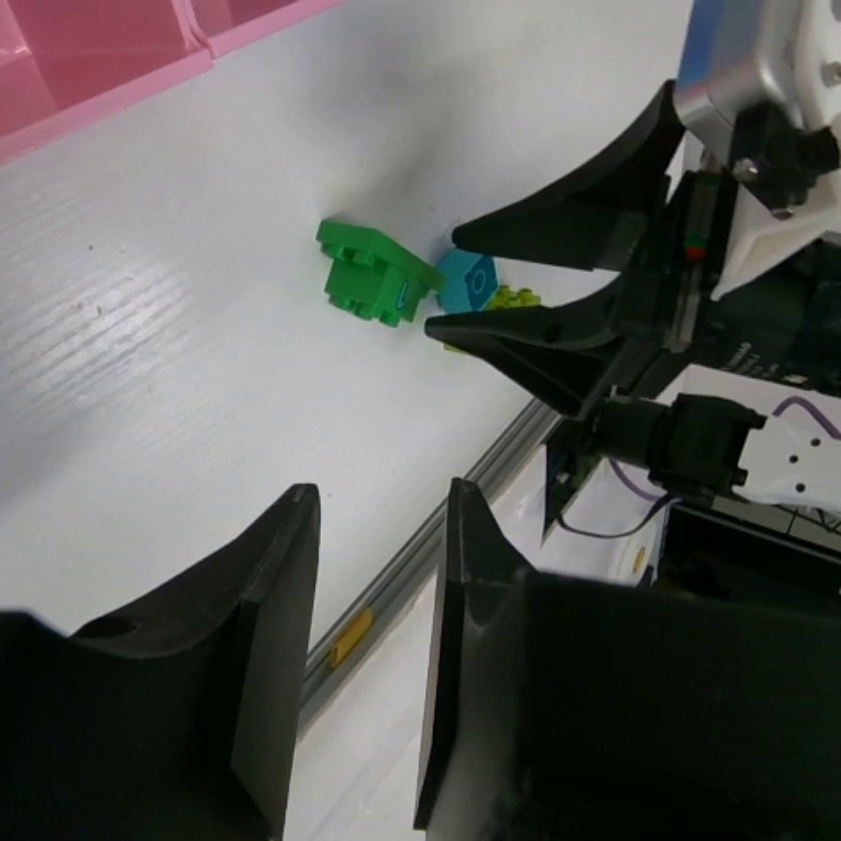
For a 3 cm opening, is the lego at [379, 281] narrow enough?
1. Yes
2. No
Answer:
2. No
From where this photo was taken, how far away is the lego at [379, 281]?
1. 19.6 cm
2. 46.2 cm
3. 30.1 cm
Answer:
3. 30.1 cm
